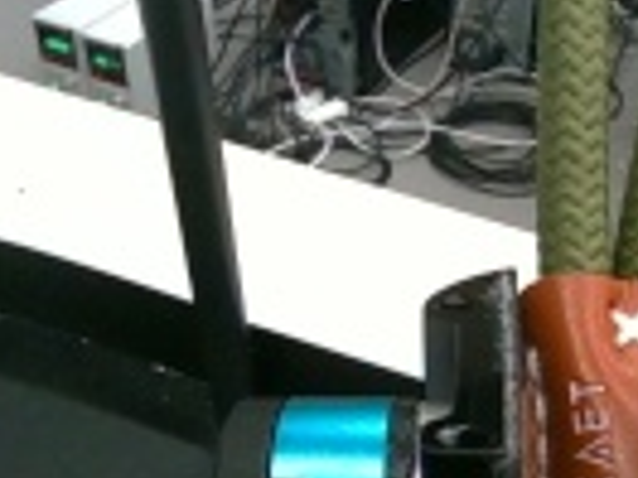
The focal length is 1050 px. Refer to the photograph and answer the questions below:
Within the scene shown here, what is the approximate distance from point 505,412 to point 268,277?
0.987 feet

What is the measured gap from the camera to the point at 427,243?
0.389m

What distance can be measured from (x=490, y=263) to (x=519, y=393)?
0.299 metres

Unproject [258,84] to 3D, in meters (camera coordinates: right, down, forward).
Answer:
(-0.084, -0.233, 1.666)

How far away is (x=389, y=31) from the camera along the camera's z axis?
5.554ft

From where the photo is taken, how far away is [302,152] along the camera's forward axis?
62.68 inches

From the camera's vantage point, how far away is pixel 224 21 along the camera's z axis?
170.0 centimetres

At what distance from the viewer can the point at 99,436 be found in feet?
0.963

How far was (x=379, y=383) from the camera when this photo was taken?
0.889 ft

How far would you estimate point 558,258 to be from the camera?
0.092 m

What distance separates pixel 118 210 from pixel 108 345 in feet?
0.323

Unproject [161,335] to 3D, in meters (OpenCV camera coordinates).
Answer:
(-0.042, 0.027, 0.303)

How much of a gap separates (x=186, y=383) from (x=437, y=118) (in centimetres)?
137.9

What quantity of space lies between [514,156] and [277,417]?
153.8 cm

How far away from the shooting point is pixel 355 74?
1684mm

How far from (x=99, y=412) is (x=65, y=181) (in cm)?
14.2

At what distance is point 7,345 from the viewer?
1.052ft

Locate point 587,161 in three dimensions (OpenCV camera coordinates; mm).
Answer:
(24, -7, 91)
